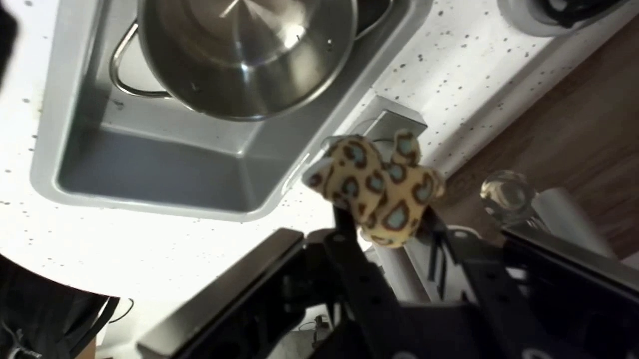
Along the camera's depth axis, how much farther is the point at <183, 119> than the point at <516, 319>? I need it in metres.
0.247 m
Along the camera's depth axis, how much farther is the point at <44, 134> than the point at <85, 16>? I need it in metres.
0.044 m
Along the camera's depth axis, how much farther is the point at <582, 101> than the point at <502, 270>? I need it in metres.
0.204 m
